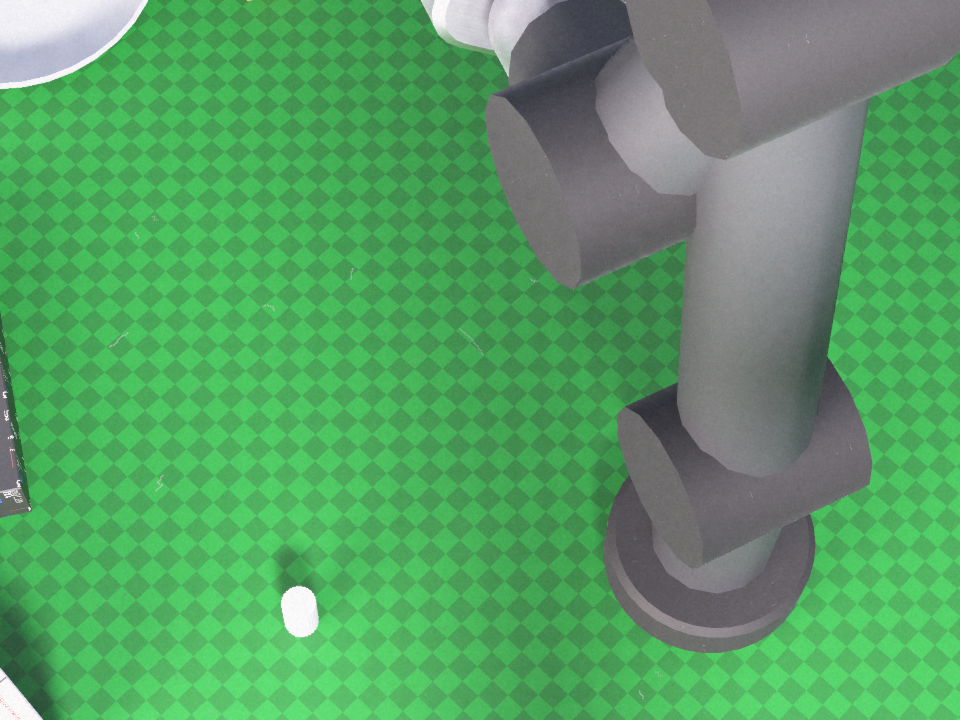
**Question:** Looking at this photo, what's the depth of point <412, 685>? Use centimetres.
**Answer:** Seen from the camera, point <412, 685> lies at a depth of 112.2 cm.

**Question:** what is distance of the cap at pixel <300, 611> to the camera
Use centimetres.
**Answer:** Measured from the camera, the cap at pixel <300, 611> is 110.6 cm away.

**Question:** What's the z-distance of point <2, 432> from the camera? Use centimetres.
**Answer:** Point <2, 432> lies at roughly 113.9 cm from the camera.

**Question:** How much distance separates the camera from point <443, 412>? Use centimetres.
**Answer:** In this image, the depth of point <443, 412> is roughly 118.8 cm.

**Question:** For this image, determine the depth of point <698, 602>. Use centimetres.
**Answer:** The distance between the lens and point <698, 602> is 110.8 cm.

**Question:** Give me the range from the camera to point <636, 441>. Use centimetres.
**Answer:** The z-distance from the camera to point <636, 441> is 101.0 cm.

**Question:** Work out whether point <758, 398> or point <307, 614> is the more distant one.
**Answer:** Between point <758, 398> and point <307, 614>, the greater distance from the camera belongs to point <307, 614>.

